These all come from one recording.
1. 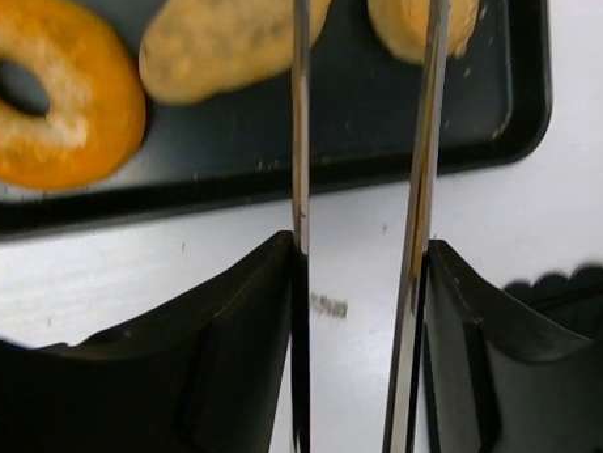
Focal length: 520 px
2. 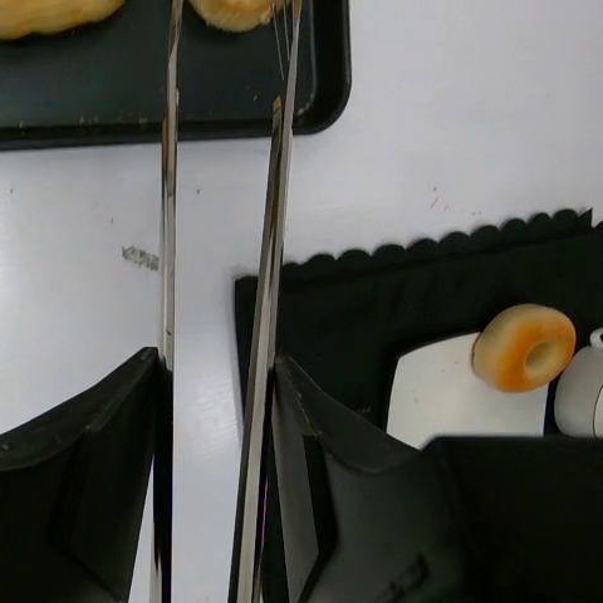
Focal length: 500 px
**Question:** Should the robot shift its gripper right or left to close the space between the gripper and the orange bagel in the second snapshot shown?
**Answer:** Right

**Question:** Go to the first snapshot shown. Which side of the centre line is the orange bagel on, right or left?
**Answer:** Left

